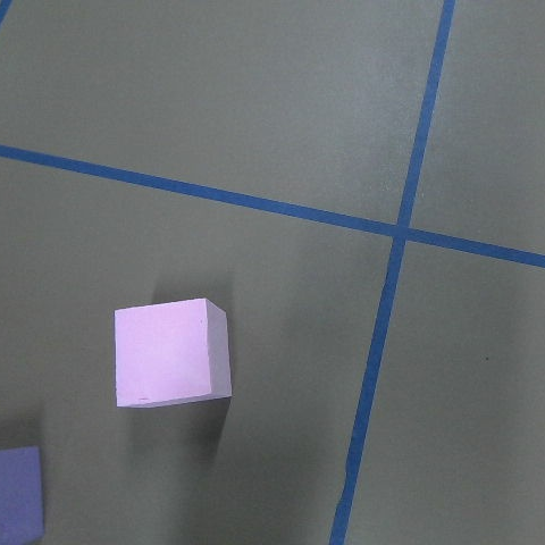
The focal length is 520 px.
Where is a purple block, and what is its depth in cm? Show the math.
Position in the image: (172, 345)
Endpoints: (116, 357), (227, 349)
Span in pixels = sqrt((227 - 116)^2 + (357 - 349)^2) = 111 px
Real span: about 7.4 cm
Distance = focal length * real span / span in pixels = 520 * 7.4 / 111 = 34.7 cm
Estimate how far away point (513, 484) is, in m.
0.37
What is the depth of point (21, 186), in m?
0.43
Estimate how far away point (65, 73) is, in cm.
46.0
